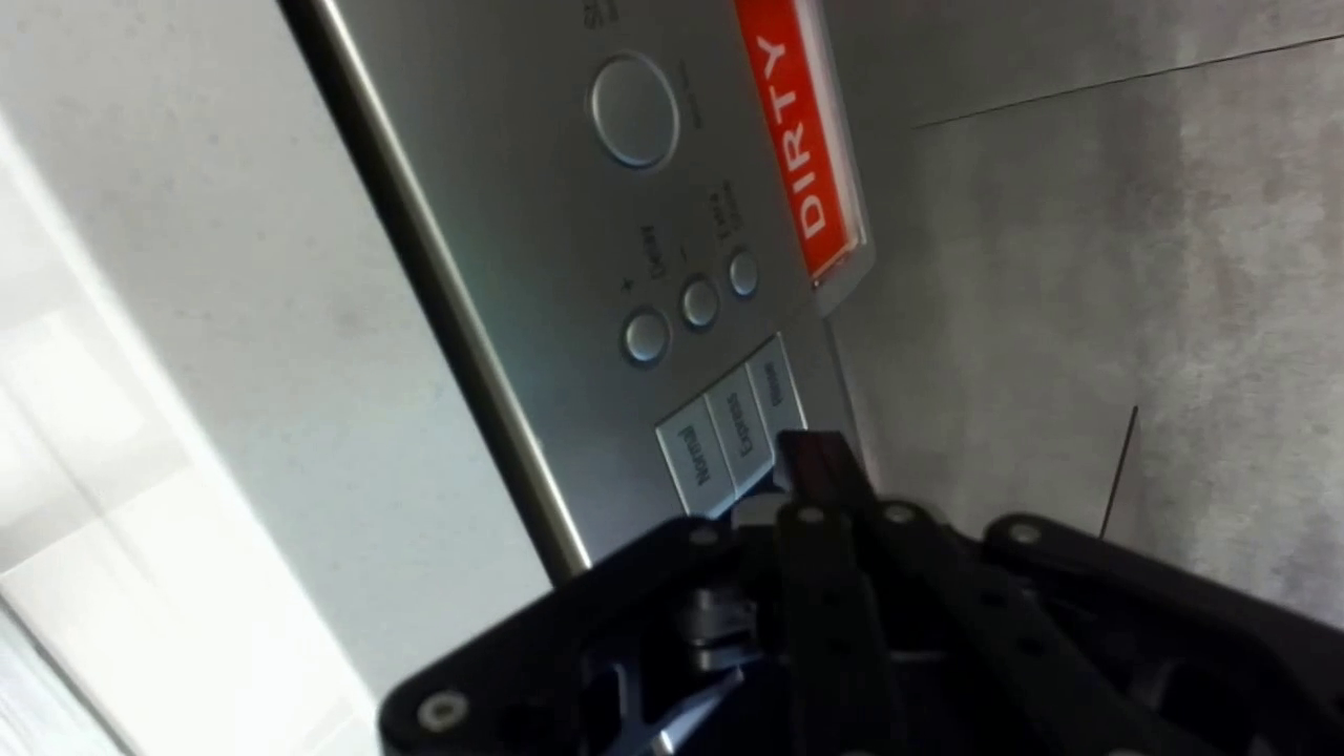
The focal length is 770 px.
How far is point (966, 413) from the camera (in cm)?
98.7
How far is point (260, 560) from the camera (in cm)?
11.0
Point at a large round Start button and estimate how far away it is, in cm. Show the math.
Position in the image: (632, 103)
Endpoints: (616, 57), (651, 164)
Apparent span = sqrt((651 - 616)**2 + (164 - 57)**2) = 113 px
Real span ~ 2.1 cm
Distance = focal length * real span / apparent span = 770 * 2.1 / 113 = 14.3 cm
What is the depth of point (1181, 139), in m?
0.742
